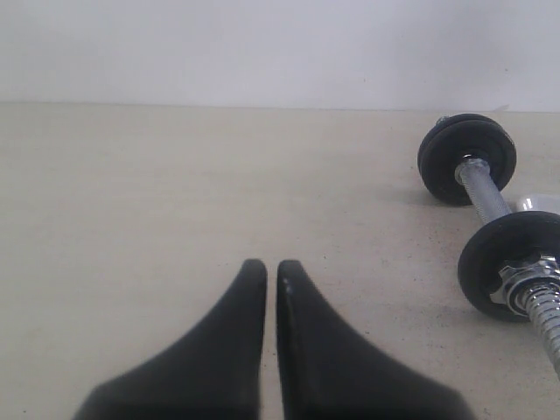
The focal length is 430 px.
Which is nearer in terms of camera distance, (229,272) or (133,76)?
(229,272)

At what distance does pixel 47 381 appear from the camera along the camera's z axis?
0.296m

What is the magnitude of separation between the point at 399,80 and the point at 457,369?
46.3cm

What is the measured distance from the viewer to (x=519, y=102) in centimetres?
67.3

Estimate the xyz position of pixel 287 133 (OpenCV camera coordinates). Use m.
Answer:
(0.013, -0.083, 0.621)

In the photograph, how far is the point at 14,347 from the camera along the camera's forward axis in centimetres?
31.8

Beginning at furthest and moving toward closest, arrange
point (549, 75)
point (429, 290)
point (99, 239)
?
point (549, 75), point (99, 239), point (429, 290)

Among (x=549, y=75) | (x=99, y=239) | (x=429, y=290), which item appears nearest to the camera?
(x=429, y=290)

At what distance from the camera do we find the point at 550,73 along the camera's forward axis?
0.642 m

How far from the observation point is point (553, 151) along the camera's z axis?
1.893 feet

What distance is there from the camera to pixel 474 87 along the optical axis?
0.660 meters

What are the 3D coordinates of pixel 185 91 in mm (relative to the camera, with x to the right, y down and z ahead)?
(-146, -157, 683)

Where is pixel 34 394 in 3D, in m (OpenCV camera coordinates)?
(-0.161, 0.135, 0.287)

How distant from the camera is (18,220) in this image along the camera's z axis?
0.445m

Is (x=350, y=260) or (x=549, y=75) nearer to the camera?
(x=350, y=260)

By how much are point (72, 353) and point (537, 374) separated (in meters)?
0.329

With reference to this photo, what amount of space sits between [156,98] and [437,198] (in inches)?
18.03

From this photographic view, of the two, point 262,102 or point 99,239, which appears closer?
point 99,239

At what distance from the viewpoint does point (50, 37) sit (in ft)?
2.094

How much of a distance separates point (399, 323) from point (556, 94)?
1.718 ft

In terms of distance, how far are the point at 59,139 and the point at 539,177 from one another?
24.45 inches

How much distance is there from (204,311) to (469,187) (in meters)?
0.266

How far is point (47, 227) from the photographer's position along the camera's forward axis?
1.432 feet
